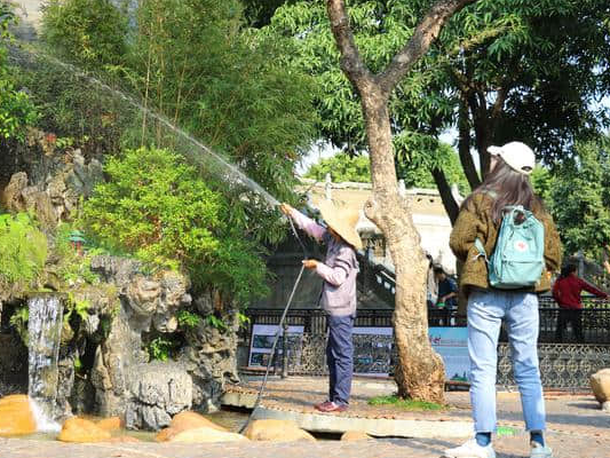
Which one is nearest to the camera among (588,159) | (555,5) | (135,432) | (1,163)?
(135,432)

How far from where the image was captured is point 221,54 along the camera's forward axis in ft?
53.9

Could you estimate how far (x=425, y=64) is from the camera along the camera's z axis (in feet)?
80.6

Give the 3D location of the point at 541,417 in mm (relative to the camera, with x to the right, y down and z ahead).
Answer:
(1612, 1281, 7185)

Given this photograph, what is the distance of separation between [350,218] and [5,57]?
6.20m

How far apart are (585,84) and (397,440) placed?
761 inches

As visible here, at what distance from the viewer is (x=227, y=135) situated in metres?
16.4

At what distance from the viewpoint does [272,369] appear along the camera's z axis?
19127 mm

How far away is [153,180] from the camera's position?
1515 centimetres

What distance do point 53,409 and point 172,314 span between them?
96.7 inches

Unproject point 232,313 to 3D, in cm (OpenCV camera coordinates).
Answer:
(-114, 133, 1653)

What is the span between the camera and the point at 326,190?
48959 millimetres

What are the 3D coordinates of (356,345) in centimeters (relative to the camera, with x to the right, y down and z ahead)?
(91, 205, 1858)

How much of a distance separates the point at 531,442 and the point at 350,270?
4.57 m

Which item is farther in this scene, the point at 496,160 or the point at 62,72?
the point at 62,72

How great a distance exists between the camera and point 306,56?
24.3m

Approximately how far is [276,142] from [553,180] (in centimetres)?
3828

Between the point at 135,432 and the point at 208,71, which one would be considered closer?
the point at 135,432

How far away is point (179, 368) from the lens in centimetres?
1500

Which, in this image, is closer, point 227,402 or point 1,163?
point 227,402

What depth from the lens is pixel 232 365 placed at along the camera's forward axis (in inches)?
638

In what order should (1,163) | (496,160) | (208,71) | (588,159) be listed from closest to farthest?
(496,160)
(208,71)
(1,163)
(588,159)

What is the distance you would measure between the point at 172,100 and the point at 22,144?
13.3 feet
